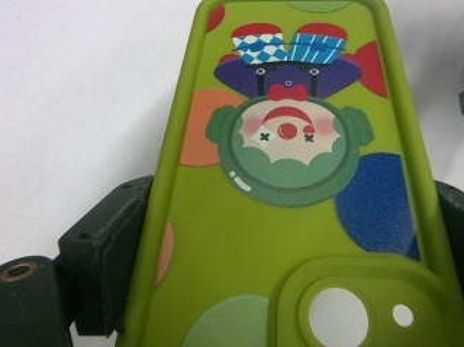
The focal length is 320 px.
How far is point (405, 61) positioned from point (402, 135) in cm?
16.1

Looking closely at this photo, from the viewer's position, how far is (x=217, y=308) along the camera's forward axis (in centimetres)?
6.9

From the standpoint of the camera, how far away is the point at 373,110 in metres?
0.09

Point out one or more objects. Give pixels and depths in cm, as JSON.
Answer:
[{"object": "green phone case", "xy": [287, 210], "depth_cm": 7.6}]

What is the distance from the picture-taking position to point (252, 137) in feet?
0.28

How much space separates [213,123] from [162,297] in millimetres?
47

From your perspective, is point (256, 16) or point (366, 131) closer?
point (366, 131)

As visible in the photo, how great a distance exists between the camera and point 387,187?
0.08 metres

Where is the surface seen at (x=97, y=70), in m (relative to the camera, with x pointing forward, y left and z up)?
(0.210, 0.086, 0.067)

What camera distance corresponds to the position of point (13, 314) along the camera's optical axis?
5.0cm

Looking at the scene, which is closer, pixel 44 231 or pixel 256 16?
pixel 256 16

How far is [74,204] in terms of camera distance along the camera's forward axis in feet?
0.57

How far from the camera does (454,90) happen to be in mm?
198

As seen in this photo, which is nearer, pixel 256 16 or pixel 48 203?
pixel 256 16

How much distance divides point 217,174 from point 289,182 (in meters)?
0.02

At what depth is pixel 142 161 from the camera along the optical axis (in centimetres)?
18.2

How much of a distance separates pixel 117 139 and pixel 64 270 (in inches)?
5.32

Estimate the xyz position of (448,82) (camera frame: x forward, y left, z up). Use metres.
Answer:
(0.200, -0.145, 0.061)
